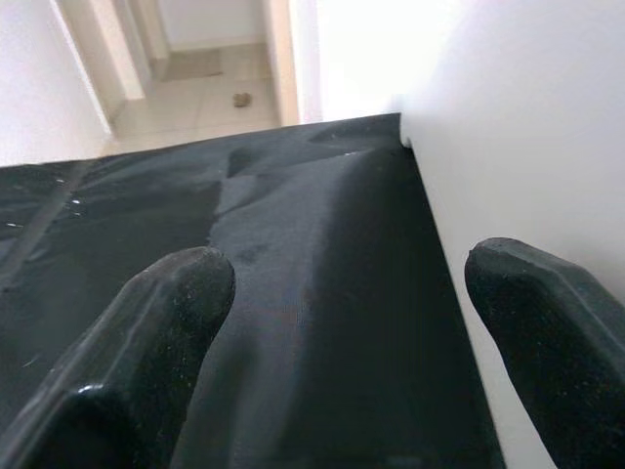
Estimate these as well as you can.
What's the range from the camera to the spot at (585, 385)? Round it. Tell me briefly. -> It's 6 cm away.
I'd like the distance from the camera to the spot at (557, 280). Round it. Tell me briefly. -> Depth: 7 cm.
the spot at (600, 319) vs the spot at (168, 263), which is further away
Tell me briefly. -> I'd go with the spot at (168, 263).
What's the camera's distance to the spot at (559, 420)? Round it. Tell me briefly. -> It's roughly 7 cm from the lens.
